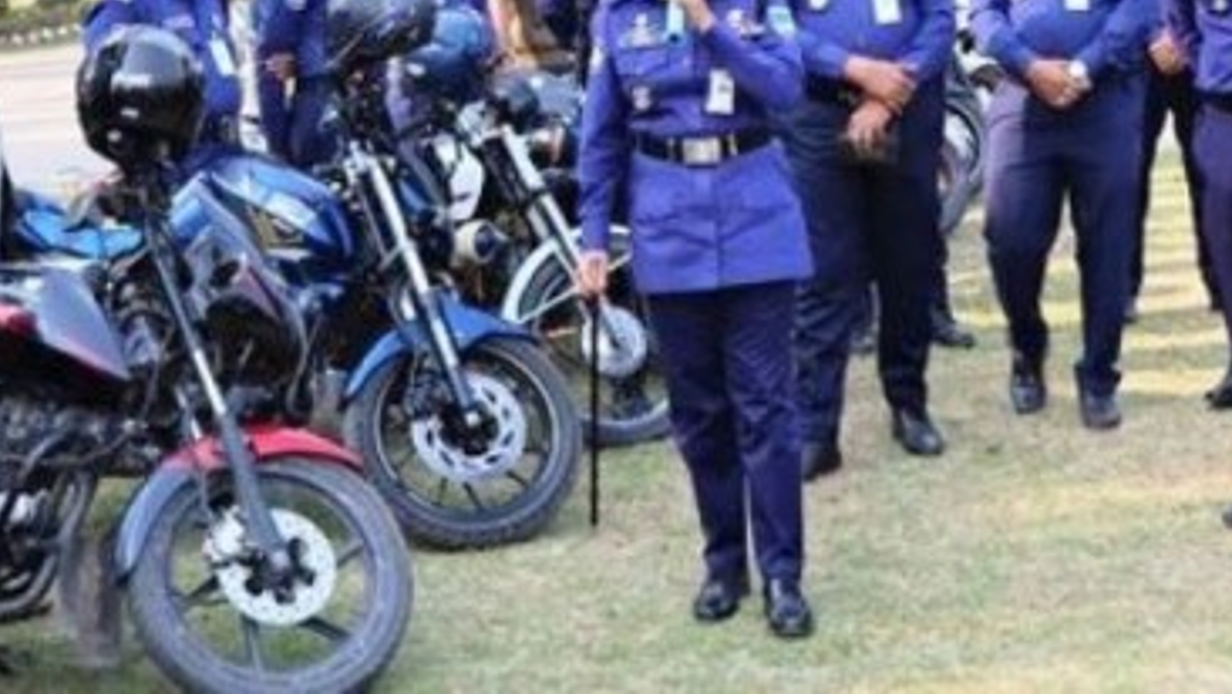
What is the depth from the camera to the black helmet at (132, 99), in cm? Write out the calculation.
Edges: (137, 24), (137, 175)
Physical size across the line of sight: about 32.2 cm
Size in the image = 175 - 24 = 151 px
Focal length: about 2370 px
Depth = focal length * physical size / size in the image = 2370 * 32.2 / 151 = 505.4 cm
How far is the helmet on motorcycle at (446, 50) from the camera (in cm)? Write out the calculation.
Edges: (450, 6), (450, 101)
Physical size across the line of sight: about 27.3 cm
Size in the image = 101 - 6 = 95 px
Depth = focal length * physical size / size in the image = 2370 * 27.3 / 95 = 681.1 cm
